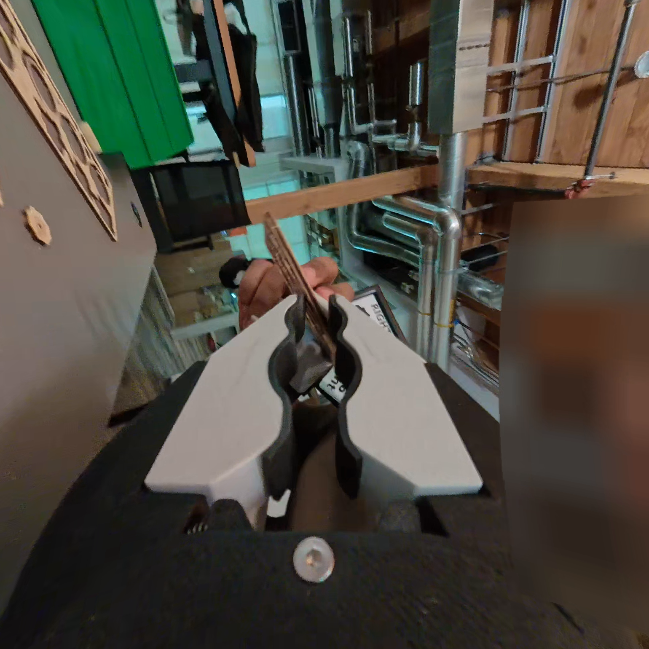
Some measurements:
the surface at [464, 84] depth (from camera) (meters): 2.39
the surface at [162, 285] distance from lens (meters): 4.23
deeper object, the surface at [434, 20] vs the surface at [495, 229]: surface at [495, 229]
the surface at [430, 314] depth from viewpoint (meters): 3.21
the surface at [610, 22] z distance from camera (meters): 2.18
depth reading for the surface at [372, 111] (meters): 4.08
